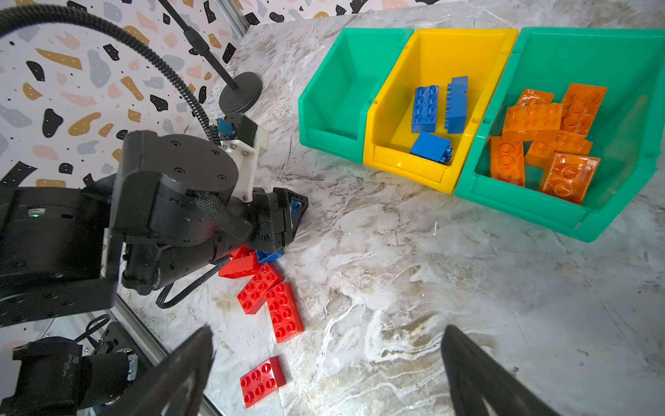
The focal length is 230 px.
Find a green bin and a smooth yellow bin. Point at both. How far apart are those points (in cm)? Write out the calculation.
Green bin: pixel (569, 49), depth ≈ 24.3 cm
Smooth yellow bin: pixel (442, 54), depth ≈ 31.5 cm
Offset in the image plane ≈ 10.6 cm
Depth offset = 31.5 - 24.3 = 7.2 cm
Distance = √(offset in the image plane² + depth offset²) = √(10.6² + 7.2²) = 12.8 cm
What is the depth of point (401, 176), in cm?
30.0
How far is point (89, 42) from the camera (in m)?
0.47
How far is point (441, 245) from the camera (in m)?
0.28
